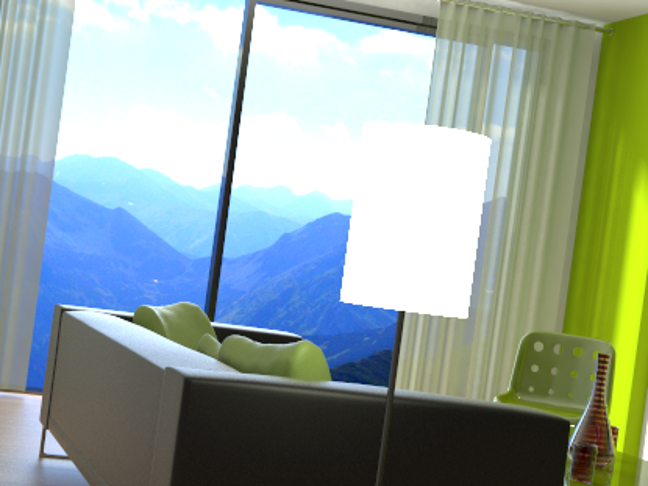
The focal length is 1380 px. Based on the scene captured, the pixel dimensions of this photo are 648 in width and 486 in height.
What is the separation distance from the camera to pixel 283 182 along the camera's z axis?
47.0 feet

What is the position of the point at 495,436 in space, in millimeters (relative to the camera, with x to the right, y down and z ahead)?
(424, 479, 3423)

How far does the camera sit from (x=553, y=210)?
8462 millimetres

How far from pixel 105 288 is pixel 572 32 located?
6882 millimetres

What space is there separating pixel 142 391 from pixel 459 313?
1.05 meters

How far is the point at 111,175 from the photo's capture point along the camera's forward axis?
45.9ft

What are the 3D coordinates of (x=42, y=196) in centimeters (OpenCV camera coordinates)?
(-153, -26, 752)

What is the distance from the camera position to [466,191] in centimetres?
298

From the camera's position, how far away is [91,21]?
1387 cm

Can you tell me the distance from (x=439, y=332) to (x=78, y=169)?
656 centimetres

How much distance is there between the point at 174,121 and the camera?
46.4 ft

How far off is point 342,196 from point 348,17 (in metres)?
6.18

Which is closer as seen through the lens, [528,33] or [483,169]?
[483,169]

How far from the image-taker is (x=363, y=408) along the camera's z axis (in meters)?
3.32

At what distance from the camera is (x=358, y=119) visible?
565 inches

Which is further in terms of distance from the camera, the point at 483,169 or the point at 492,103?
the point at 492,103

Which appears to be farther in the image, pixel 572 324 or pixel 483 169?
pixel 572 324

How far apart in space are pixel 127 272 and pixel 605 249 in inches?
269

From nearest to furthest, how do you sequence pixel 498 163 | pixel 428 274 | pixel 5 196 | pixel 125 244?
pixel 428 274, pixel 5 196, pixel 498 163, pixel 125 244

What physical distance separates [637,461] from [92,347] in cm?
211

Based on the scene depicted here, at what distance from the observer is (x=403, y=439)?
335 centimetres

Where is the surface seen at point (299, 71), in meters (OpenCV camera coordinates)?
(-0.26, -1.77, 14.35)

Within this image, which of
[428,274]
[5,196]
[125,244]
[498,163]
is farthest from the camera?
[125,244]
